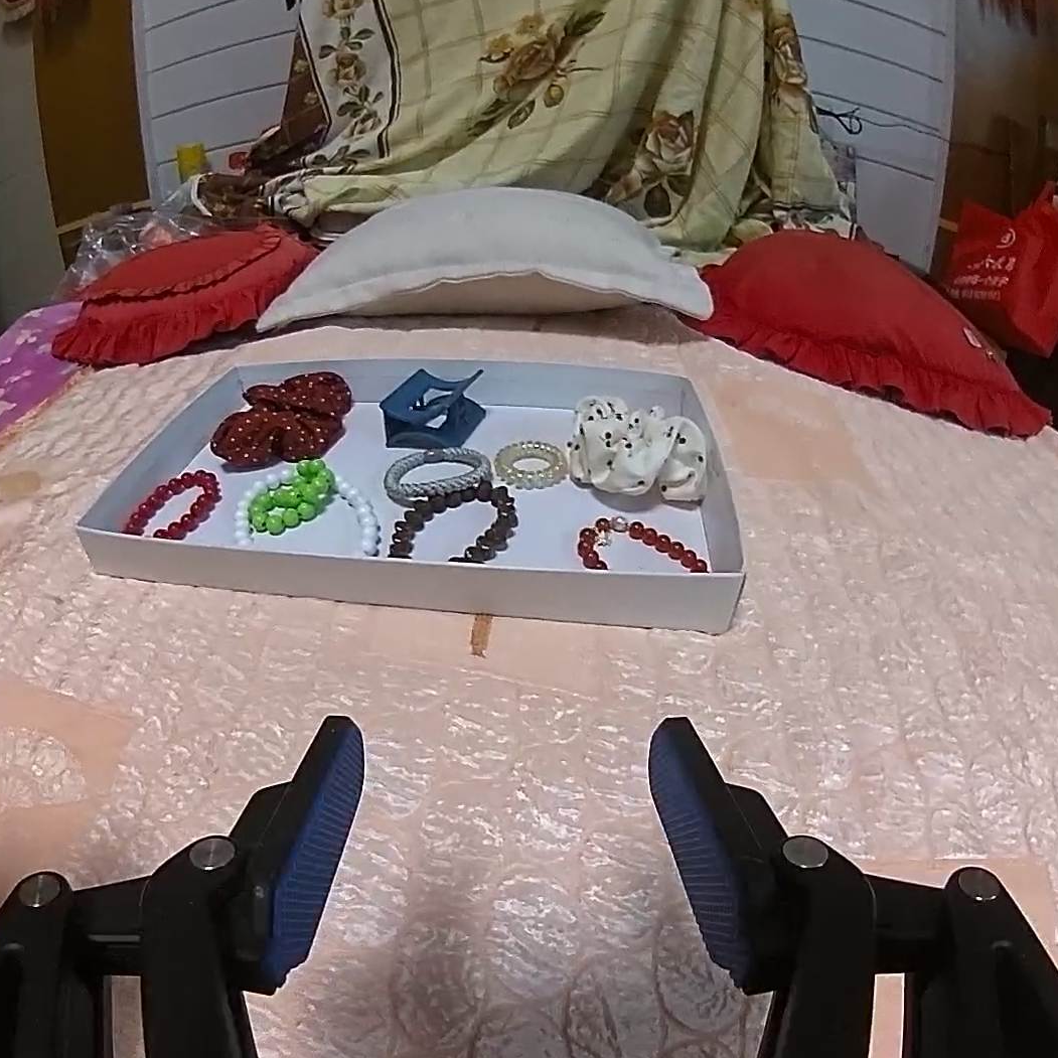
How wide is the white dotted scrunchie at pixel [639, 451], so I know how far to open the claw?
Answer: 0.076 meters
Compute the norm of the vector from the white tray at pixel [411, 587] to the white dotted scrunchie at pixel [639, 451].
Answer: 0.139 meters
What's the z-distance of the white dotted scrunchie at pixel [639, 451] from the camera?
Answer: 0.314 meters
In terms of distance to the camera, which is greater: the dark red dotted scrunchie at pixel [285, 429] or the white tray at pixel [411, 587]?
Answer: the dark red dotted scrunchie
